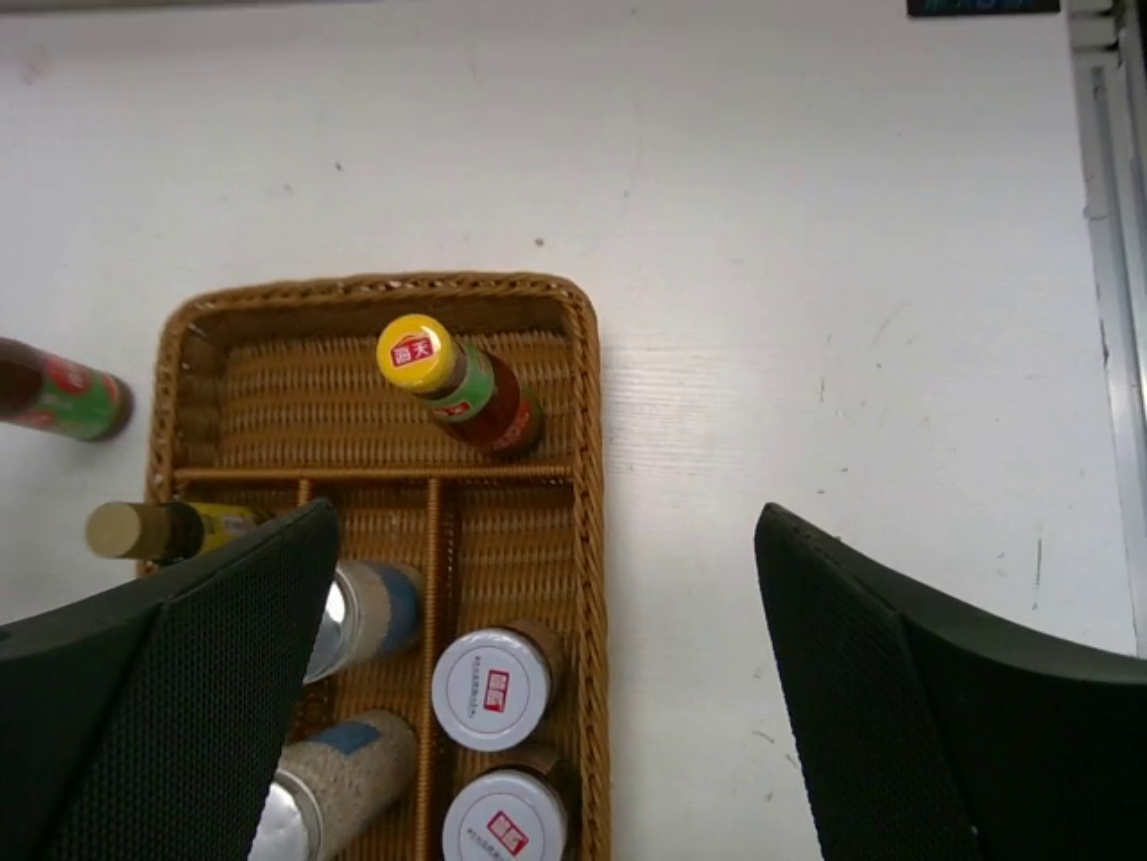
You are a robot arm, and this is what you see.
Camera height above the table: 480 mm
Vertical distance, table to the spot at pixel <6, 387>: 103 mm
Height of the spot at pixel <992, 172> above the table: 0 mm
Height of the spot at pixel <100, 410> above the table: 29 mm
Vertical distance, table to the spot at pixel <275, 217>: 0 mm
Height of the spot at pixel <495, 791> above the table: 103 mm
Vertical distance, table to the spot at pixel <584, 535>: 59 mm
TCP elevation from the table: 331 mm
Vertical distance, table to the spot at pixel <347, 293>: 56 mm
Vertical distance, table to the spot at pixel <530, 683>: 102 mm
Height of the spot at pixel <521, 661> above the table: 103 mm
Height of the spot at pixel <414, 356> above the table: 198 mm
